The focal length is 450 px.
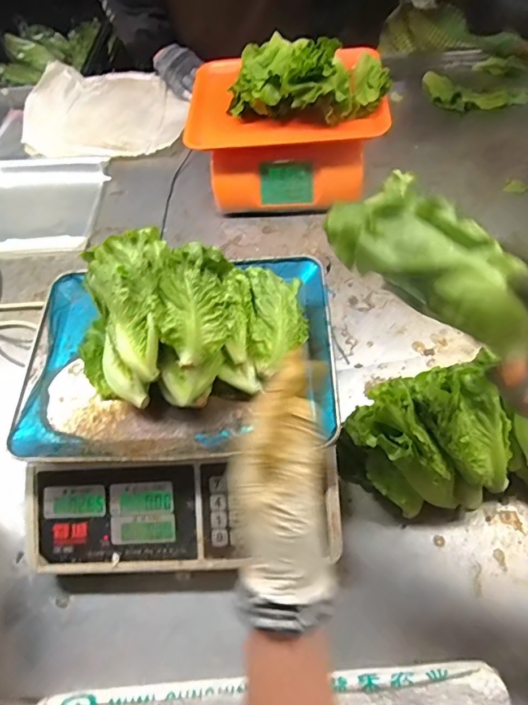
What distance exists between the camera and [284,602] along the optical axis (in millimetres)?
251

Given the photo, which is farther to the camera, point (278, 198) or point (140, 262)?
point (278, 198)

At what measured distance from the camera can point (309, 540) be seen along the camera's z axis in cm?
25.7

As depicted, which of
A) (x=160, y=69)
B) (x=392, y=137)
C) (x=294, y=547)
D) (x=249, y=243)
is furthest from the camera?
(x=160, y=69)

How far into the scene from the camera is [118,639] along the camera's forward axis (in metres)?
0.443

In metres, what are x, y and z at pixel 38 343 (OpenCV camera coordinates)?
(-0.253, -0.010, 0.501)

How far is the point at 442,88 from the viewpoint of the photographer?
33.07 inches

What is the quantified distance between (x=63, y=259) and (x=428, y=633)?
2.265ft

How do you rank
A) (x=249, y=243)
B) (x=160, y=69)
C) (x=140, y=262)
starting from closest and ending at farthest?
(x=140, y=262), (x=249, y=243), (x=160, y=69)

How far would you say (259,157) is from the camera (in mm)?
669

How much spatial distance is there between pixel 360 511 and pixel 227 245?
1.436 ft

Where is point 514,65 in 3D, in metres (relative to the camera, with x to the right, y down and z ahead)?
(0.485, -0.554, 0.864)

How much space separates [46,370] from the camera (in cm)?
48.5

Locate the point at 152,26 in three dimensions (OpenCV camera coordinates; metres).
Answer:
(-0.213, -0.624, 0.855)

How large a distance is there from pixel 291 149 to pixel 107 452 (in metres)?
0.496

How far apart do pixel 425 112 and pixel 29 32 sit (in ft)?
3.845

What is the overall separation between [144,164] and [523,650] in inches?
34.29

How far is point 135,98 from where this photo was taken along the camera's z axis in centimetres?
89.6

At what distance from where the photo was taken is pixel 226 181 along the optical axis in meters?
0.690

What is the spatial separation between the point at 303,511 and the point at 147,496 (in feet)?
0.801

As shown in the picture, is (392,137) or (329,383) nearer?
(329,383)

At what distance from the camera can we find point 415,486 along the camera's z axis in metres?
0.451

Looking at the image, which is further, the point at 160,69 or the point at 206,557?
the point at 160,69
